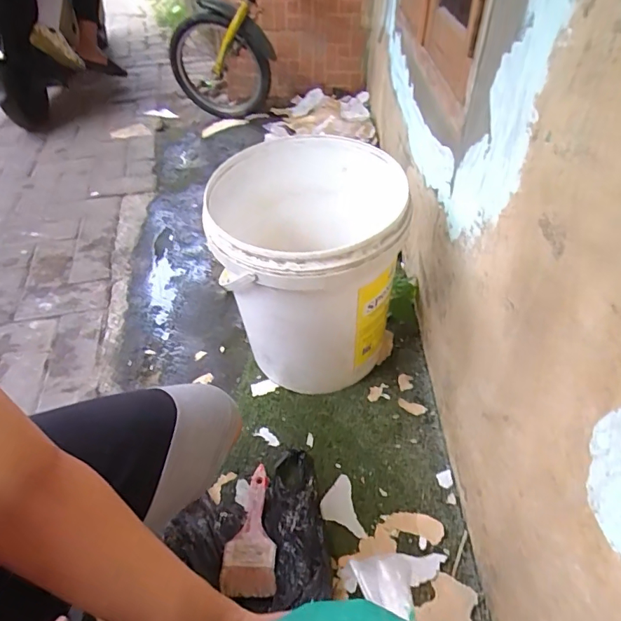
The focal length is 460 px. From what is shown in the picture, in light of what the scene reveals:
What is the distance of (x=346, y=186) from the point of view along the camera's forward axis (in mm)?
888

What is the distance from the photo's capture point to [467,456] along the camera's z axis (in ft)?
2.217

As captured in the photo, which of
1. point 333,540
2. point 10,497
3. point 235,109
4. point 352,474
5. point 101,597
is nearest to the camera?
point 10,497

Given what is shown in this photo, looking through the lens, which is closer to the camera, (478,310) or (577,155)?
(577,155)

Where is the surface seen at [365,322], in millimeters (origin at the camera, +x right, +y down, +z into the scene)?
(90, 19, 751)

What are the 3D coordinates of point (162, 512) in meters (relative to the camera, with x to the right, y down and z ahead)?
(-0.162, 0.222, 0.504)

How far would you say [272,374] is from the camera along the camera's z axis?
89.4 cm

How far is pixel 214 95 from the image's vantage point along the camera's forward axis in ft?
8.408

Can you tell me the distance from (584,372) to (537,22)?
1.195 ft

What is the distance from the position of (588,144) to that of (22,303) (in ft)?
4.078

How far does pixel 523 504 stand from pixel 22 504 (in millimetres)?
479

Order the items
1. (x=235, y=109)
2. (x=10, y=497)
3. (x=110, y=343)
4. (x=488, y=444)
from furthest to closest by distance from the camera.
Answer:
(x=235, y=109)
(x=110, y=343)
(x=488, y=444)
(x=10, y=497)

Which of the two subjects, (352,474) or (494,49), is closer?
(494,49)

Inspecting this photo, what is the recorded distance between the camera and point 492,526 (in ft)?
1.949

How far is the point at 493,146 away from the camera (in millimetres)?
578

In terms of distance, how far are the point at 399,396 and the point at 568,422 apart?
1.499ft

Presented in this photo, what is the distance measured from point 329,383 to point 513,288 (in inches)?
15.79

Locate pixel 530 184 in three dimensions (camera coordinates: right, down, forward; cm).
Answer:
(23.4, -13.3, 48.6)

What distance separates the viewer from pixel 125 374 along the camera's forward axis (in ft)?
3.155

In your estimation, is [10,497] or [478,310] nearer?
[10,497]

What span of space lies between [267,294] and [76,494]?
0.359 m

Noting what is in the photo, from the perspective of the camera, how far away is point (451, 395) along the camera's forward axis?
0.744 meters

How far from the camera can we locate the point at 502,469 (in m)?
0.541
